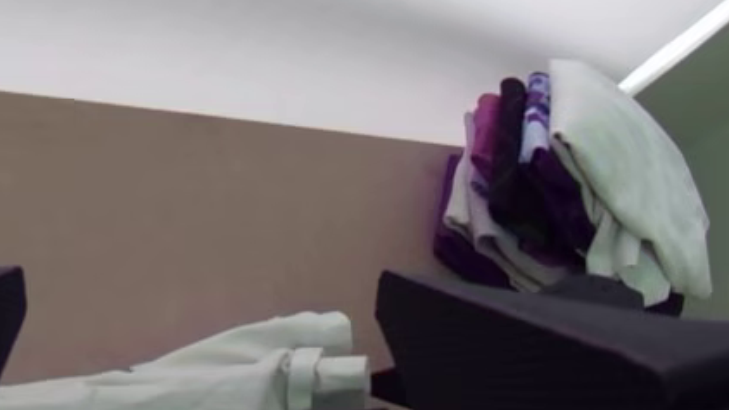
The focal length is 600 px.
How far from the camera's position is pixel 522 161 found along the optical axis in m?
0.57

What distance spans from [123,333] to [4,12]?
277 millimetres

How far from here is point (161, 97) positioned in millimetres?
566

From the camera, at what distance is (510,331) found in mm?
77

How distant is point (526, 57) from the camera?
32.54 inches

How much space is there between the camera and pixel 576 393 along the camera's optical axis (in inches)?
2.56

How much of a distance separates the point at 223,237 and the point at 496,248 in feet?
0.95

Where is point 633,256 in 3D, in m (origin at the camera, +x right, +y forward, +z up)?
(0.277, 0.564, -0.058)

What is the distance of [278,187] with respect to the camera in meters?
0.54

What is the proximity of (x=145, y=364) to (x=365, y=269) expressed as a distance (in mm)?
245

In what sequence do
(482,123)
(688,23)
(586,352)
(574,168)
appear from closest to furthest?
(586,352) → (574,168) → (482,123) → (688,23)

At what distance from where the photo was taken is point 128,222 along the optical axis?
42.4 centimetres

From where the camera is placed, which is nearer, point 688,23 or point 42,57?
point 42,57

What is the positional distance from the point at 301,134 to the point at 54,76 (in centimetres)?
24.8

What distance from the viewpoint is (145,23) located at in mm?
480

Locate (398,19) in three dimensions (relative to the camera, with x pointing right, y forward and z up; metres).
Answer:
(0.042, 0.623, 0.196)

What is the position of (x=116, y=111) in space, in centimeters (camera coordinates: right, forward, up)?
(-20.3, 45.6, 7.6)

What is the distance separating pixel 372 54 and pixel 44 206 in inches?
15.88

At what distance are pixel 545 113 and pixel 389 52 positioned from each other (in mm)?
192

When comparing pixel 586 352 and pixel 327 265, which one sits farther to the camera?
pixel 327 265

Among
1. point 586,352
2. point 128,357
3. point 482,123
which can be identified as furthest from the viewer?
point 482,123

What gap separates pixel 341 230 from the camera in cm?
57.1

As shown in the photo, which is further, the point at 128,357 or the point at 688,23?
the point at 688,23
